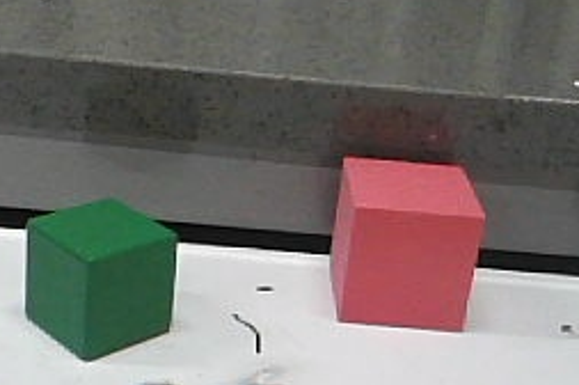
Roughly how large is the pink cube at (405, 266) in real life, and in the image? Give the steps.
Real size ≈ 8.1 cm
Edge pixels: (400, 327), (414, 163)
Apparent size = √((414 − 400)² + (327 − 163)²) = 165 px
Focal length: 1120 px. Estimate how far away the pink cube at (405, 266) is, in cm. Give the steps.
Distance = focal length × real size / apparent size = 1120 × 8.1 / 165 = 55.0 cm
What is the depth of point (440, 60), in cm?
60.5
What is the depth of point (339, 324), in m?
0.53
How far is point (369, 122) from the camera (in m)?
0.56
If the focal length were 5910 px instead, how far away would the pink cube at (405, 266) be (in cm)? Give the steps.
Distance = focal length × real size / apparent size = 5910 × 8.1 / 165 = 290.1 cm
